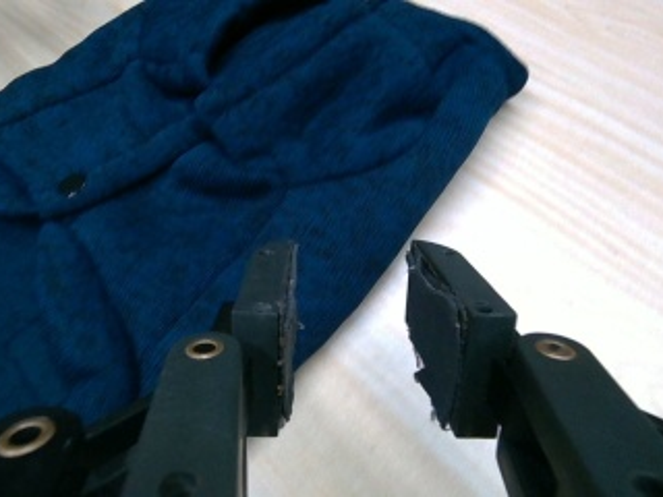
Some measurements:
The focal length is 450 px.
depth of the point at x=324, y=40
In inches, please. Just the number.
8.0

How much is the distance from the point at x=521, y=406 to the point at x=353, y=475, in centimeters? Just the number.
9.4

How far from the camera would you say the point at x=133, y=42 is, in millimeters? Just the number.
223

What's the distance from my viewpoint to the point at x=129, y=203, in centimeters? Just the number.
18.3

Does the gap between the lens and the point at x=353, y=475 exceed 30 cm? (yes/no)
No.

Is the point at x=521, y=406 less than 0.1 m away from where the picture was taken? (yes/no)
Yes.

